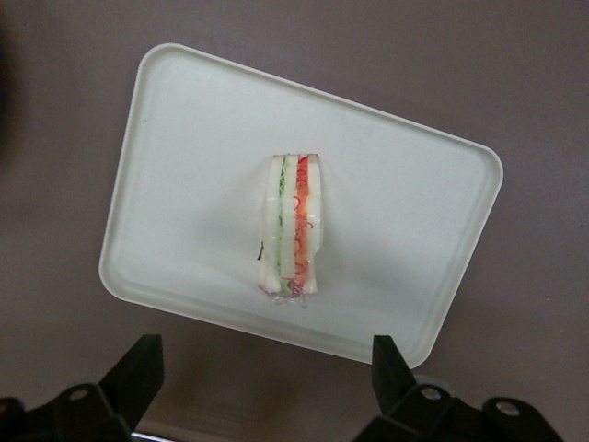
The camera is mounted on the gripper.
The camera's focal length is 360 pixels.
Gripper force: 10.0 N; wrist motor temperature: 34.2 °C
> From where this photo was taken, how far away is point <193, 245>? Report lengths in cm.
38.1
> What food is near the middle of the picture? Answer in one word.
Sandwich
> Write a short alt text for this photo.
A wrapped sandwich lies on a white tray on a brown surface, with black gripper fingers at the bottom edge.
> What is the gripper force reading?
The gripper force reading is 10.0 N.
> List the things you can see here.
There is a wrapped sandwich, a white tray, a brown surface and two black gripper fingers.
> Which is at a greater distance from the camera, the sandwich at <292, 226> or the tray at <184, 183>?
tray
